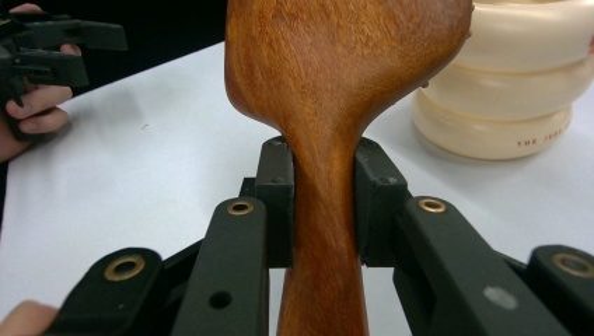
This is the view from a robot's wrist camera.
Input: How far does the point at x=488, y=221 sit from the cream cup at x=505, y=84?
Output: Around 0.080m, point to point.
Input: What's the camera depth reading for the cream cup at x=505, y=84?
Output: That's 0.171m.
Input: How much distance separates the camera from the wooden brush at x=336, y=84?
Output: Approximately 0.079m.
